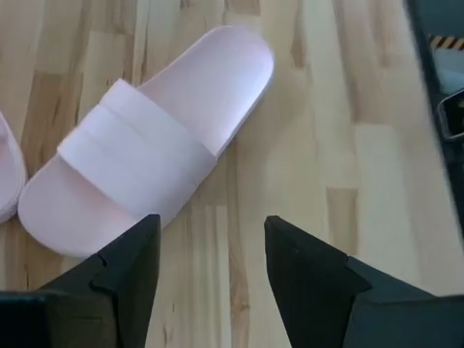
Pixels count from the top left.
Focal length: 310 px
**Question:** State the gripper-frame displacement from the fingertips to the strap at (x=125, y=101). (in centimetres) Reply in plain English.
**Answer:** Using the gripper's own axes, the move from the fingertips to the strap at (x=125, y=101) is 5.4 centimetres left, 3.1 centimetres up and 12.4 centimetres forward.

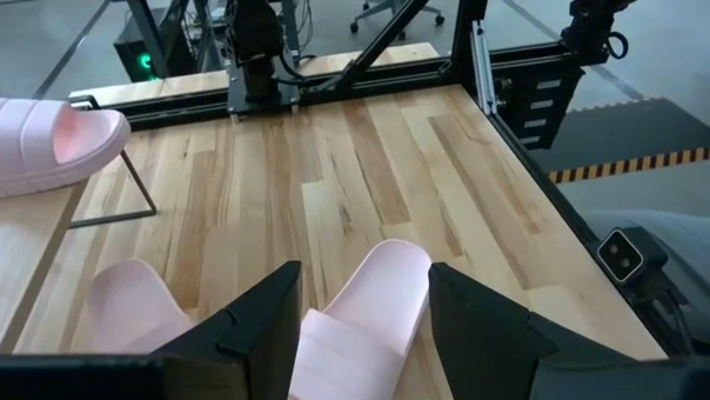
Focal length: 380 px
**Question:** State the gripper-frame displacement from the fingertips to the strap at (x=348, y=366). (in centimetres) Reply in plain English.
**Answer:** Using the gripper's own axes, the move from the fingertips to the strap at (x=348, y=366) is 0.1 centimetres left, 16.8 centimetres down and 15.5 centimetres forward.

